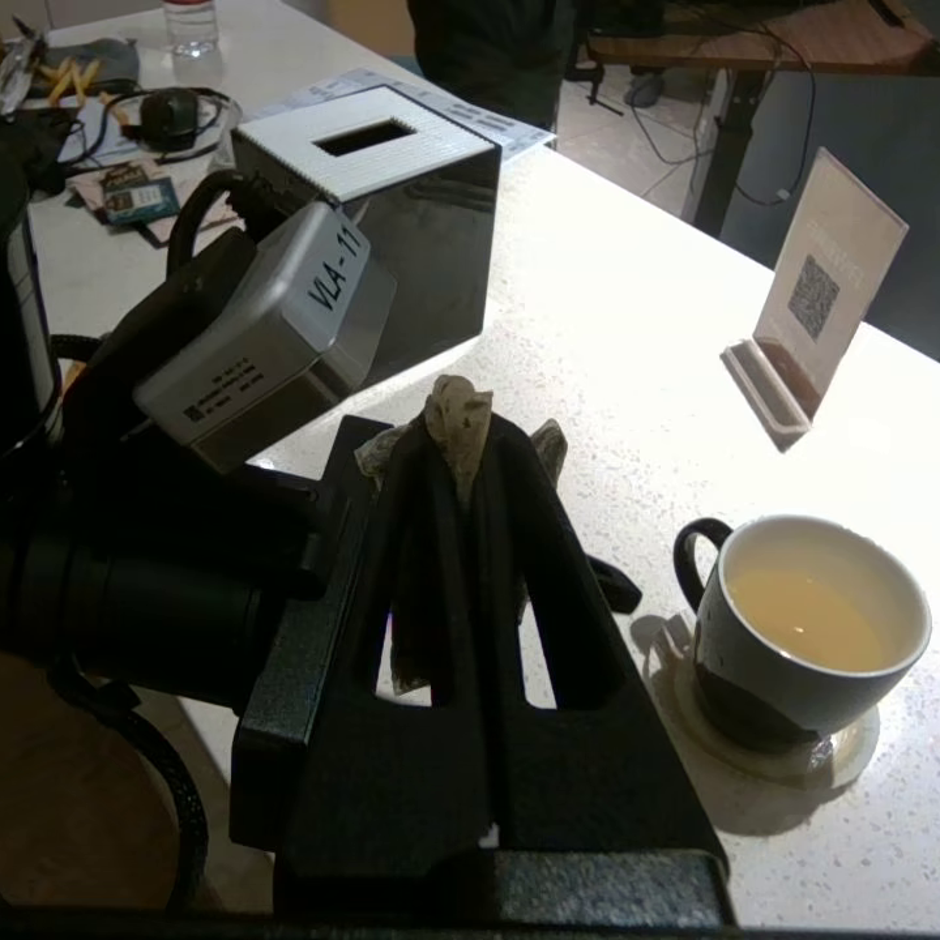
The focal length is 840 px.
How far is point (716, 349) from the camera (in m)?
0.656
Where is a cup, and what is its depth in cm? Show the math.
Location: (781, 700)
Endpoints: (789, 516), (826, 735)
Size in the image = sqrt((826 - 789)^2 + (735 - 516)^2) = 222 px
Actual size ≈ 10.4 cm
Distance from the camera = focal length * actual size / size in the image = 840 * 10.4 / 222 = 39.4 cm
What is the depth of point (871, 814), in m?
0.397
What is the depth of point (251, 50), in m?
1.123
